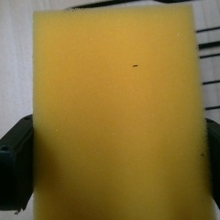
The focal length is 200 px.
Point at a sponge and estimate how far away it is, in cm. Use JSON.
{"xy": [116, 105], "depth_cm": 6.8}
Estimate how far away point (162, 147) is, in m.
0.067
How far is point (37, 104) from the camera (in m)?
0.070
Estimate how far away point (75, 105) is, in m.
0.069
